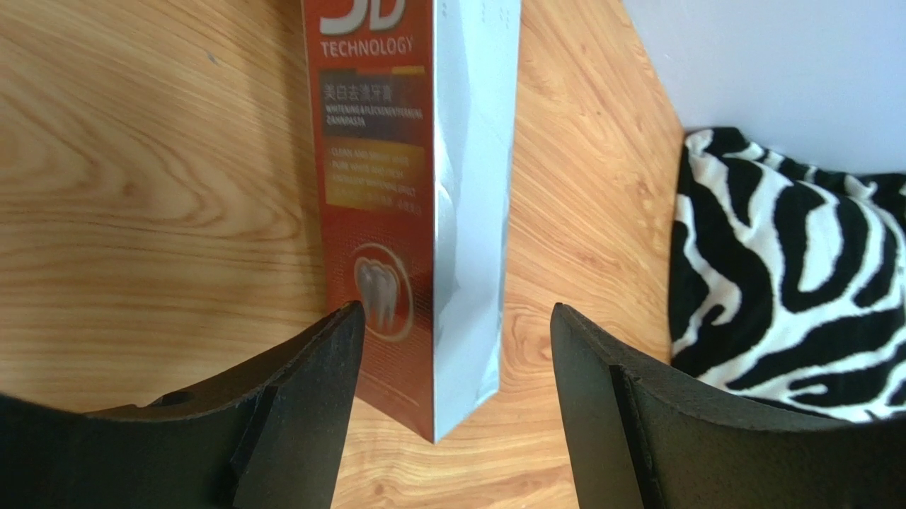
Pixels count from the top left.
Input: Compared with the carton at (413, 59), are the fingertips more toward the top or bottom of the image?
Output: bottom
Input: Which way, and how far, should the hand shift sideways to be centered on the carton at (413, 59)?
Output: left 0.012 m
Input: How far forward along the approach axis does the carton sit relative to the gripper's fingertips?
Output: approximately 0.041 m
